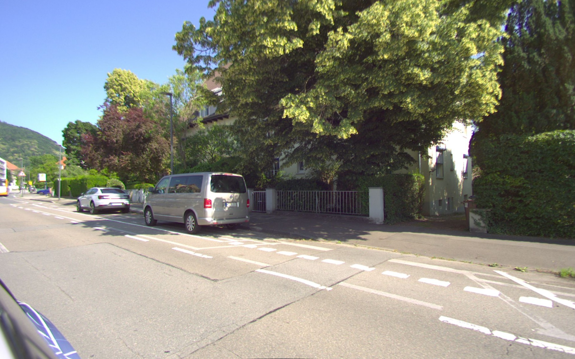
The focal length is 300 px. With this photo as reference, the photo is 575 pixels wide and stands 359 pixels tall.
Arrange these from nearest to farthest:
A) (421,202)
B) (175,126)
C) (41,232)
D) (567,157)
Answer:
(567,157), (41,232), (421,202), (175,126)

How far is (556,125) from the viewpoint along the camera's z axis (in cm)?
750

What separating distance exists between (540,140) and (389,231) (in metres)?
4.45

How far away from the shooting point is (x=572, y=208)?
8721 mm

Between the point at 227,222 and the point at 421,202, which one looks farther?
the point at 421,202

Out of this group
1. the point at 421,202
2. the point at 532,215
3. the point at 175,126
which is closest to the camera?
the point at 532,215

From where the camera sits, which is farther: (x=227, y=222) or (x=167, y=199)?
(x=167, y=199)

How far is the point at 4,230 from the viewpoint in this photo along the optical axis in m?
11.2

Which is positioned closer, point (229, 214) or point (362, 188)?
point (229, 214)

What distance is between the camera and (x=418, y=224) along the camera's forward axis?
34.8ft

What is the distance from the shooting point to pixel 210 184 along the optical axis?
29.9ft

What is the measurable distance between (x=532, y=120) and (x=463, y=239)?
3.56 m

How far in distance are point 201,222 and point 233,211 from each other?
42.0 inches

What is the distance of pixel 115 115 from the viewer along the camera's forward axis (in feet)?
83.1

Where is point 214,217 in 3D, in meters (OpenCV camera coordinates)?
(-2.08, 1.16, 9.03)

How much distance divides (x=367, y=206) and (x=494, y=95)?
526cm

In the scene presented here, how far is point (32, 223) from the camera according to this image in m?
13.2

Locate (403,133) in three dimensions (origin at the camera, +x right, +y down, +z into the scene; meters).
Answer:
(4.48, -1.62, 11.15)

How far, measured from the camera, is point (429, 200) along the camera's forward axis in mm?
14989

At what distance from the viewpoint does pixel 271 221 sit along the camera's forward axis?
39.7ft

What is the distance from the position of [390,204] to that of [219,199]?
19.6ft

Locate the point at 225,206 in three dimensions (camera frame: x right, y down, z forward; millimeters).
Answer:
(-1800, 844, 9324)

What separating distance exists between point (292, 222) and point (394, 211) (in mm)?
3738
